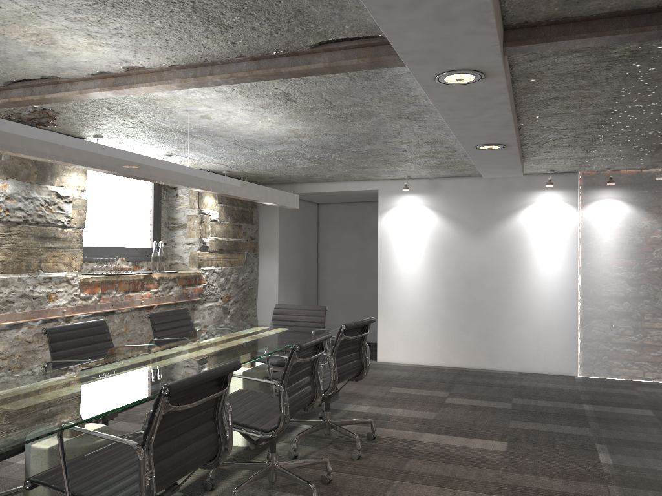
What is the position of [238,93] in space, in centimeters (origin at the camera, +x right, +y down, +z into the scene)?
(-51, -86, 318)

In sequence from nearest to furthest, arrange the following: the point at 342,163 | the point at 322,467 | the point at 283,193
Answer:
1. the point at 322,467
2. the point at 283,193
3. the point at 342,163

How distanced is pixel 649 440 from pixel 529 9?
5.48ft

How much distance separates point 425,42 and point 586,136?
107 inches

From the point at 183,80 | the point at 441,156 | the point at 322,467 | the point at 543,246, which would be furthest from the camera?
the point at 543,246

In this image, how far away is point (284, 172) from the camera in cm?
628

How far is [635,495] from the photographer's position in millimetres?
2485

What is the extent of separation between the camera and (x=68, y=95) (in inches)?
115

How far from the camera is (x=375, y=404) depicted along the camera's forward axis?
15.8 ft

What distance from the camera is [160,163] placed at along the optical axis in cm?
293

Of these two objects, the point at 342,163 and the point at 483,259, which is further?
the point at 483,259

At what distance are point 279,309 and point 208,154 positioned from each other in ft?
5.12

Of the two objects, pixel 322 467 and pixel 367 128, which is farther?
pixel 367 128

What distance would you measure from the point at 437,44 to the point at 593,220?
9.63 feet

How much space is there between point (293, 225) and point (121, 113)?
4125 mm

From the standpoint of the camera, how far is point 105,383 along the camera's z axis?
7.91 feet

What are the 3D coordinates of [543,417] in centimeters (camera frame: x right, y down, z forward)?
(166, 132, 447)

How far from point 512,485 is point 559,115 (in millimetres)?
2242

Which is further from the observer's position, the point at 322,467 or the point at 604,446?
the point at 604,446

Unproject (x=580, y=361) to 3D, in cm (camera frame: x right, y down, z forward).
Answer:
(248, 113, 570)

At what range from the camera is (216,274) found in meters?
6.35

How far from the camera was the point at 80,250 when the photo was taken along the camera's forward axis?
4.46m

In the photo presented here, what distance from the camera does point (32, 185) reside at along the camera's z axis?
4036 millimetres
